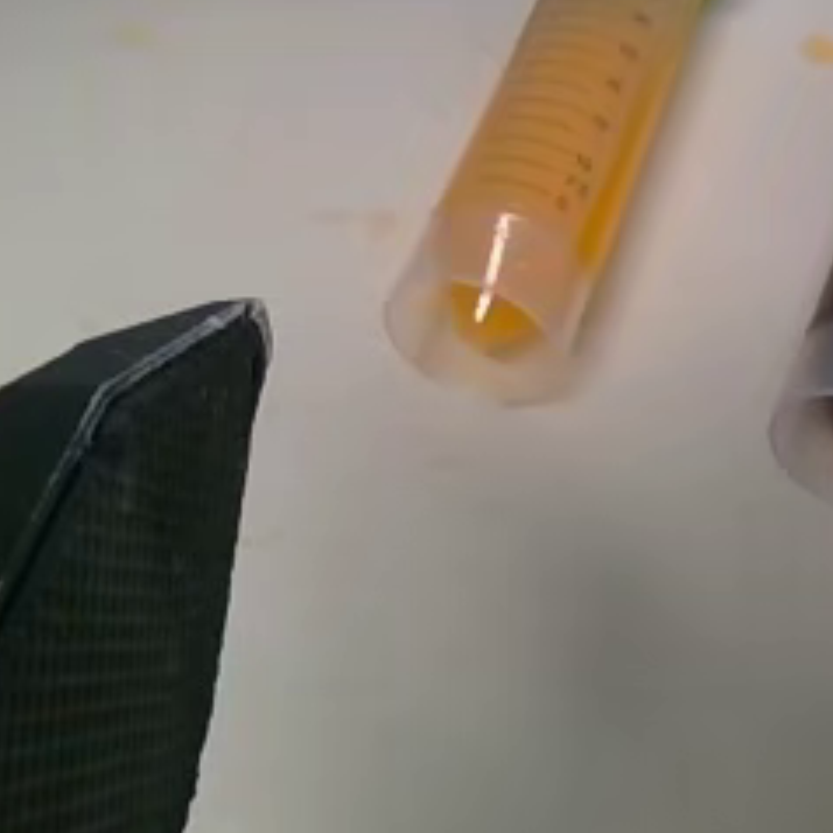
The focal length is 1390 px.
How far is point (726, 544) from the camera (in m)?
0.194
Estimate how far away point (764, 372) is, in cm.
21.7
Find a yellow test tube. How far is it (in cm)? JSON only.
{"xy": [498, 281], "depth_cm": 20.2}
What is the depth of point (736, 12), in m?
0.276
